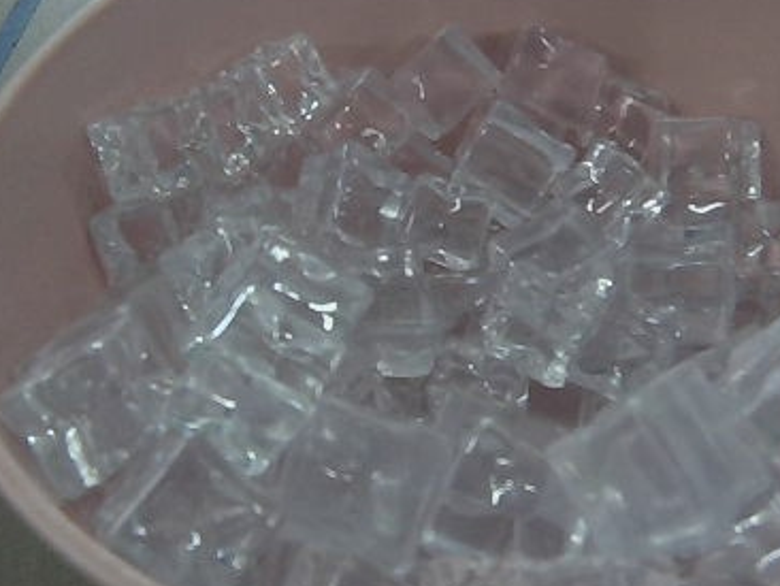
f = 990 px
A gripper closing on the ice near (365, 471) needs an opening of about 0.9 inches.
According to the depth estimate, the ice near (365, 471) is 6.1 inches from the camera.
